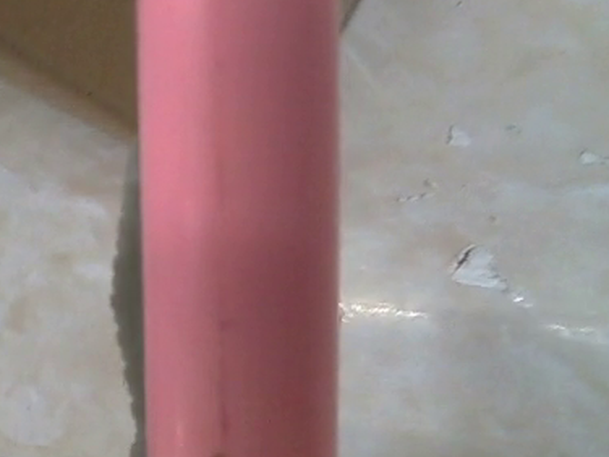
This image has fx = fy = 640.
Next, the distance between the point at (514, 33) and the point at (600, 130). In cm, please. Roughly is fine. 4 centimeters.
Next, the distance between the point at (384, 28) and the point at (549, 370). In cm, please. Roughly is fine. 12 centimeters.
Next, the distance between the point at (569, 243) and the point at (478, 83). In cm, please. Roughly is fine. 6 centimeters.
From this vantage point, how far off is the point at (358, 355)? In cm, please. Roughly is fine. 21 centimeters.
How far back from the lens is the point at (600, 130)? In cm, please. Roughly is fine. 20 centimeters.
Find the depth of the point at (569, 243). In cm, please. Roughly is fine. 20 centimeters.
